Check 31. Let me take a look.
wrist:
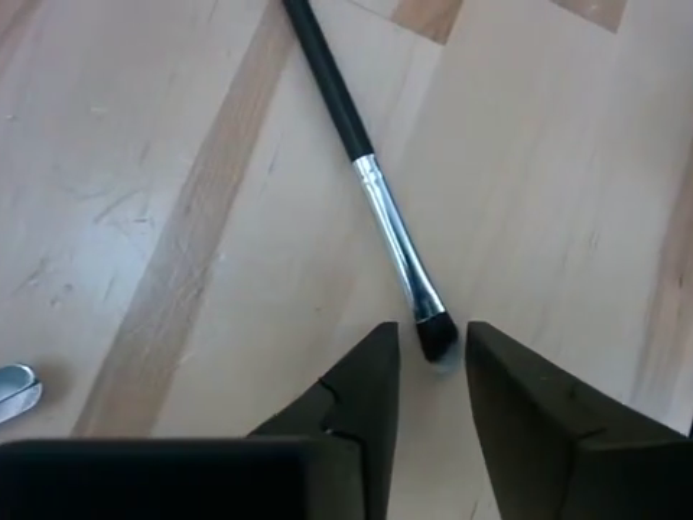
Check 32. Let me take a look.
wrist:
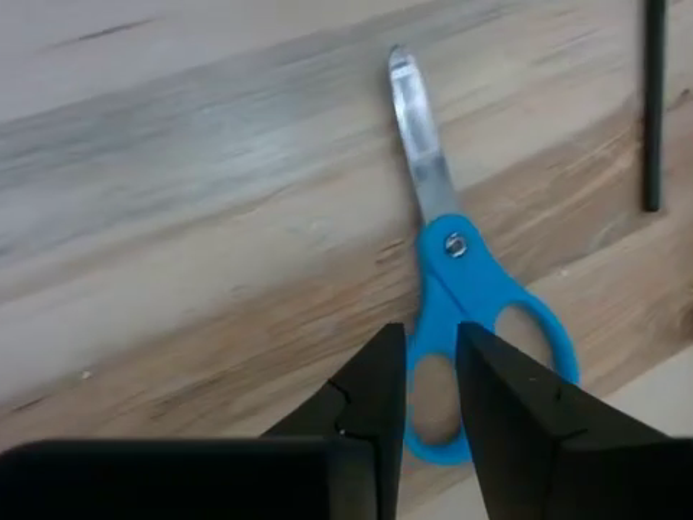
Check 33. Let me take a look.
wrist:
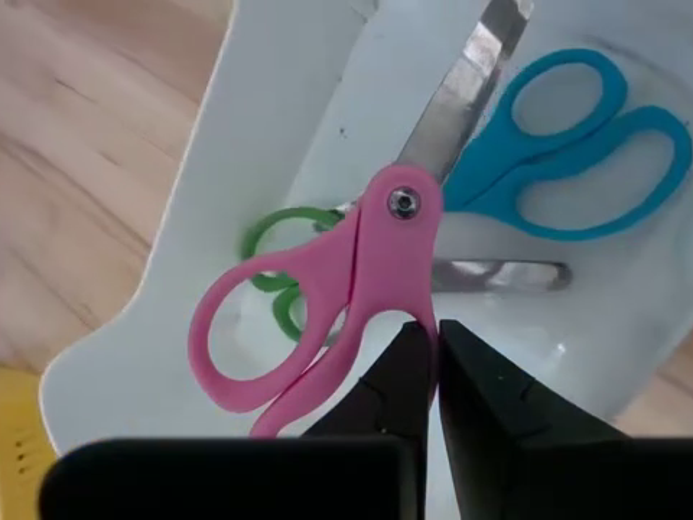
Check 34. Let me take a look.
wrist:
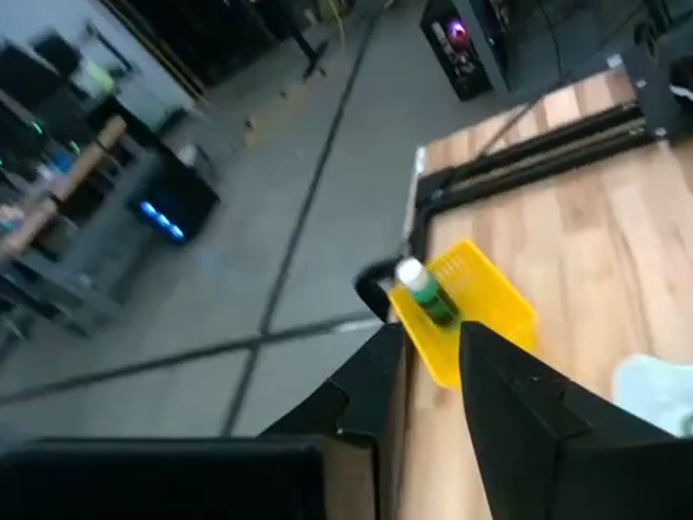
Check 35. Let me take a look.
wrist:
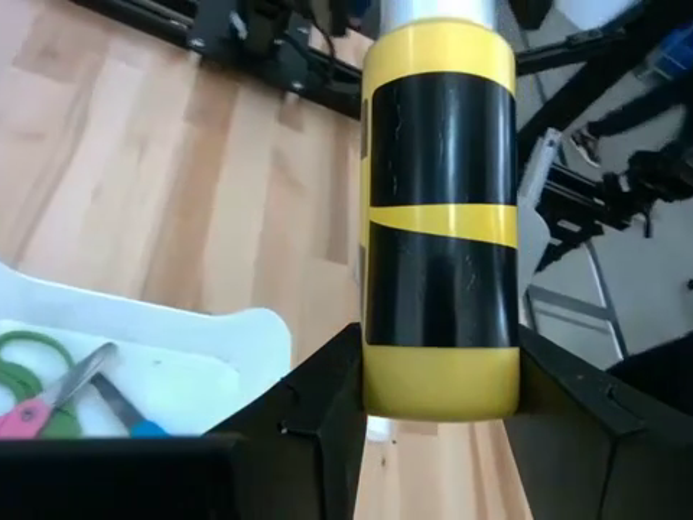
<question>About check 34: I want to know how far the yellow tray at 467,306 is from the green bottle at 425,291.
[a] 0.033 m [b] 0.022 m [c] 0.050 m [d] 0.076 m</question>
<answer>d</answer>
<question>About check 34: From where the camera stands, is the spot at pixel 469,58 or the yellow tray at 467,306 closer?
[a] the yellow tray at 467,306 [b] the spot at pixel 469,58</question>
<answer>a</answer>
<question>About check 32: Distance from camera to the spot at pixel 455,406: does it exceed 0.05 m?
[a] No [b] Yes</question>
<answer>b</answer>
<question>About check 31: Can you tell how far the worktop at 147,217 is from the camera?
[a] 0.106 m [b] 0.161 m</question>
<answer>a</answer>
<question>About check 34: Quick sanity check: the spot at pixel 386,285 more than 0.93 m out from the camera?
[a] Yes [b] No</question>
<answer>b</answer>
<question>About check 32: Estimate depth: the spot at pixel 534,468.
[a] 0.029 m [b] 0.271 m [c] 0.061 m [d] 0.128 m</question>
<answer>c</answer>
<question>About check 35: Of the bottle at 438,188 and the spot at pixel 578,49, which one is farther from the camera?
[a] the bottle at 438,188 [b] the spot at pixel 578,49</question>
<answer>b</answer>
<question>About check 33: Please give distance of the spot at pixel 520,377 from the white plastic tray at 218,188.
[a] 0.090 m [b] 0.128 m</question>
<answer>b</answer>
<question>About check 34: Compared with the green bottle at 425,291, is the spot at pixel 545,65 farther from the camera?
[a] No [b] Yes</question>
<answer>b</answer>
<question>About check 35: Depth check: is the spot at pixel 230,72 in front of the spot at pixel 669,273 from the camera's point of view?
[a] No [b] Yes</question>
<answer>b</answer>
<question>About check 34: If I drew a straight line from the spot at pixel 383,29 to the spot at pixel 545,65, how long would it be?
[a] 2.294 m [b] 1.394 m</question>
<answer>a</answer>
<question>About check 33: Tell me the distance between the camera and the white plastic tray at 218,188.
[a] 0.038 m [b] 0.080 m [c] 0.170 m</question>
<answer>c</answer>
